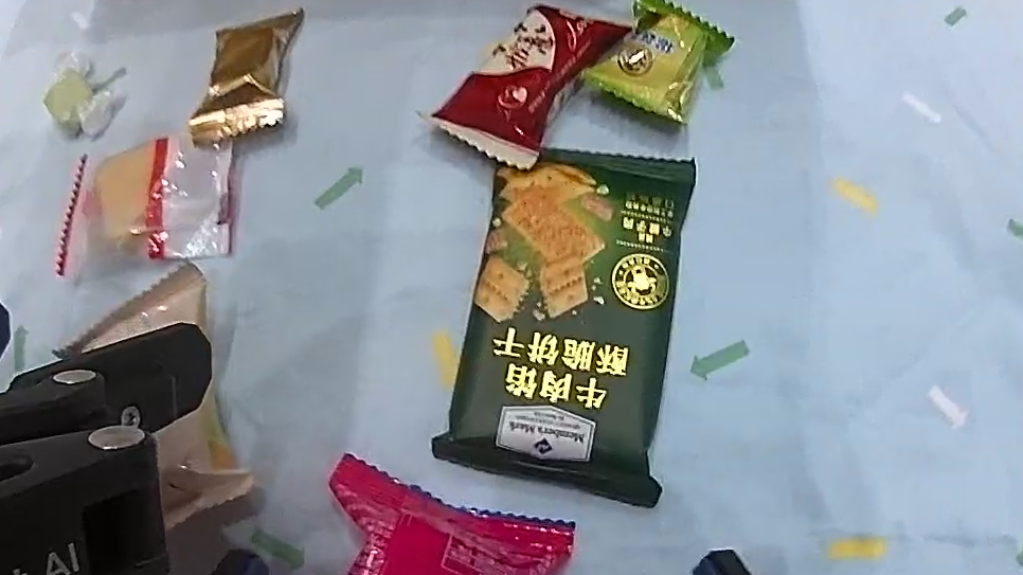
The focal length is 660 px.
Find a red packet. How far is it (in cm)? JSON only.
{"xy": [503, 108], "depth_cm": 15.6}
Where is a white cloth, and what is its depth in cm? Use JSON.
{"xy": [938, 228], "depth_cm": 15.3}
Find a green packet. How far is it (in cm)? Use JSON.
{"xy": [568, 333], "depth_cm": 14.8}
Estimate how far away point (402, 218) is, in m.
0.168
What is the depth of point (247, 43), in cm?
17.6
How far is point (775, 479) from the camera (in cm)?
14.6
